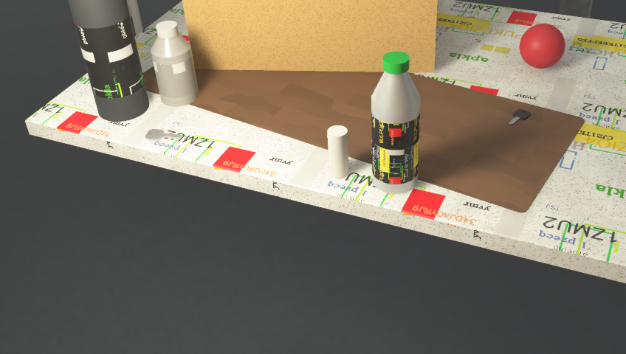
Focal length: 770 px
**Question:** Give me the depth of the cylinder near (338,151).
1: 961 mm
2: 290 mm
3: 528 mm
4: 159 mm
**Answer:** 1

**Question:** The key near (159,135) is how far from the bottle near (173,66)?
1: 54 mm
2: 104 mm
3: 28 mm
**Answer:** 2

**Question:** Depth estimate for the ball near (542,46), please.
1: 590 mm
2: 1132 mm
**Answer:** 2

